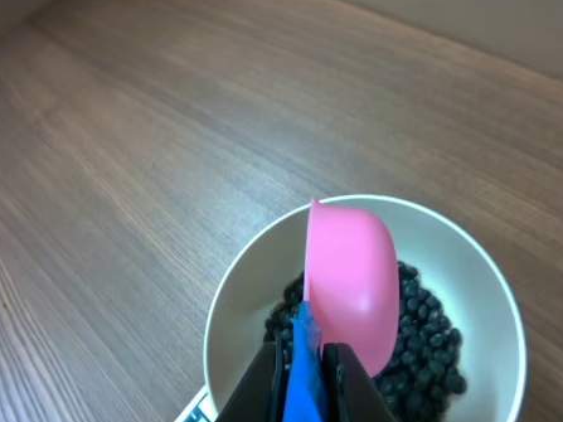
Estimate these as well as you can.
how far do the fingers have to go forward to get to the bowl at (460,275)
Close to 13.7 cm.
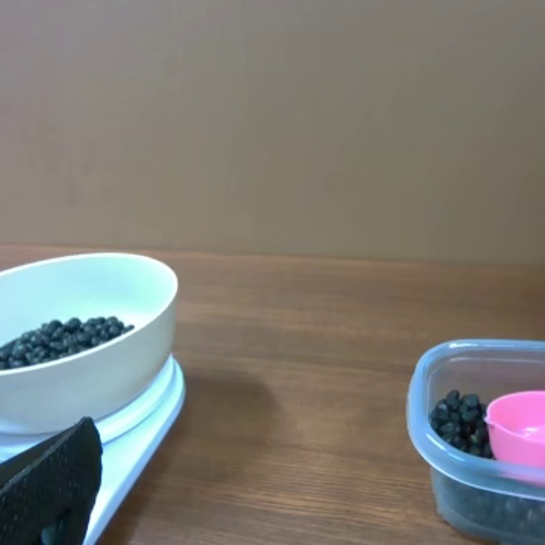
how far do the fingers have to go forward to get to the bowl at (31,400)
Close to 14.7 cm.
